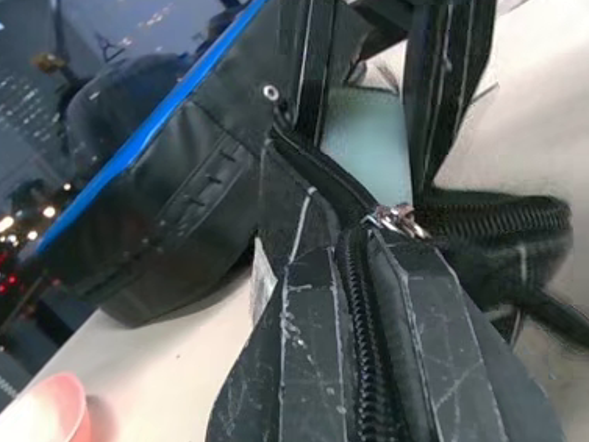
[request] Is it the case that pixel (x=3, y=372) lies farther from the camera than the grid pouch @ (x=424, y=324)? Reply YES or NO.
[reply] YES
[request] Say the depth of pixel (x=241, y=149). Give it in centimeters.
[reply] Around 44.2 centimeters
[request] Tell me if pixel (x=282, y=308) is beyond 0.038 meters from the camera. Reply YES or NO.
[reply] YES
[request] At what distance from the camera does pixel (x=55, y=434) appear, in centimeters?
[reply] Around 40.8 centimeters
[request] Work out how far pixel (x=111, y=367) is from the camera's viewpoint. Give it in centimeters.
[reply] Around 48.0 centimeters
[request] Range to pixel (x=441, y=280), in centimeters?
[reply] Around 7.4 centimeters
